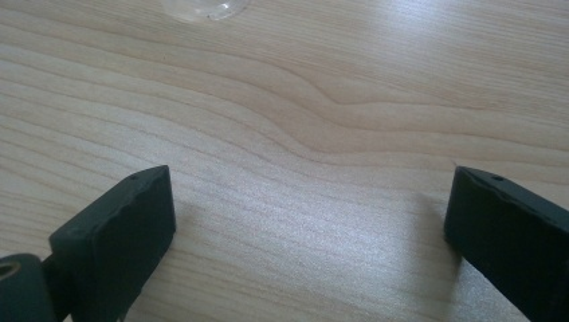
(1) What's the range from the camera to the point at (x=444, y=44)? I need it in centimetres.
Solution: 13.6 centimetres
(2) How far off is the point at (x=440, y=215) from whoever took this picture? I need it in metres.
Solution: 0.099 metres
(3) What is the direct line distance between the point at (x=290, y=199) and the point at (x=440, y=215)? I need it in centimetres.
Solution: 5.2 centimetres
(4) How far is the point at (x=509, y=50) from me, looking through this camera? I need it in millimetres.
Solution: 134 millimetres
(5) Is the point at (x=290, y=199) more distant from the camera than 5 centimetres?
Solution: yep
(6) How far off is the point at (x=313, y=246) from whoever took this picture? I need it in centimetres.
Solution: 9.5 centimetres
